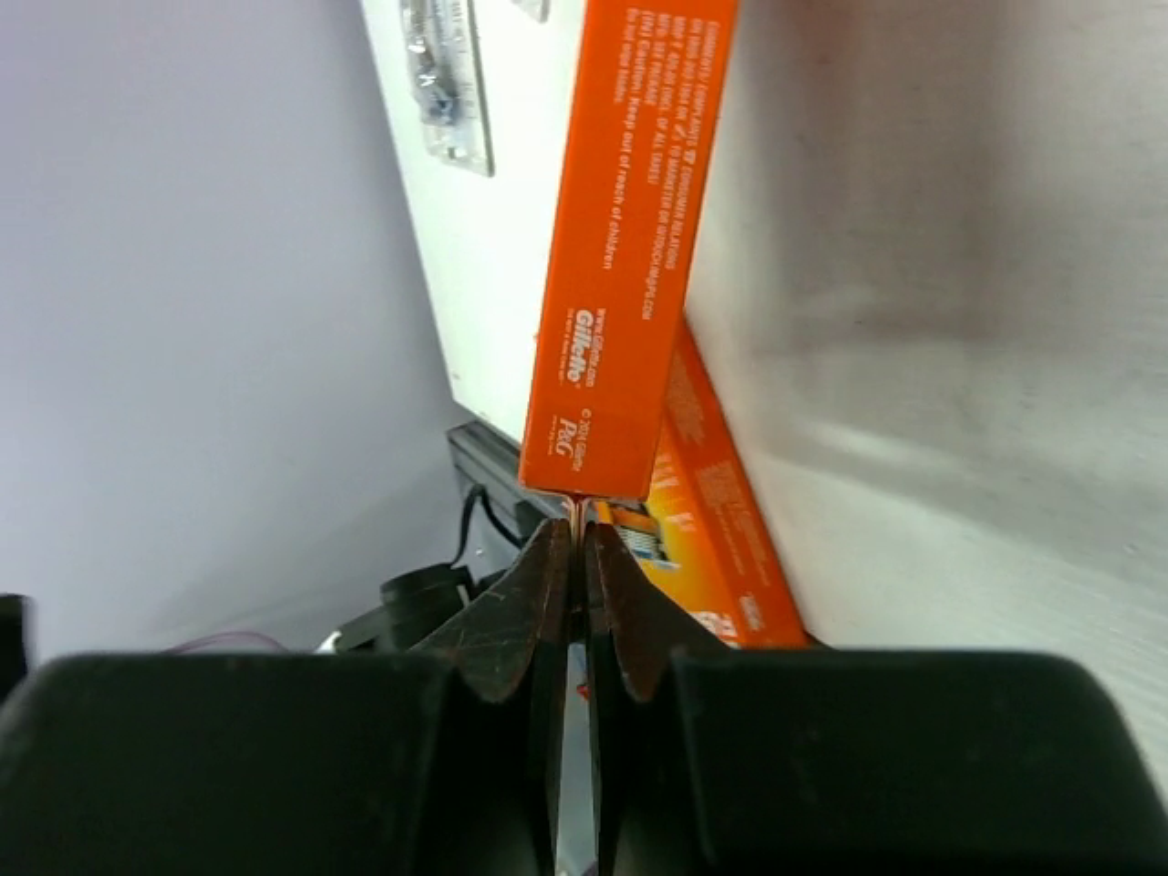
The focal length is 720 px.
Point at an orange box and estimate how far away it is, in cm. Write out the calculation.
Location: (650, 72)
Edge pixels: (555, 231), (690, 254)
Span in pixels = sqrt((690 - 555)^2 + (254 - 231)^2) = 137 px
Actual span ≈ 2.4 cm
Distance from the camera = focal length * actual span / span in pixels = 720 * 2.4 / 137 = 12.6 cm
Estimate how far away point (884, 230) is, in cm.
18.4
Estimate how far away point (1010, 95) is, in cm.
14.6
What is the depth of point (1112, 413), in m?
0.146
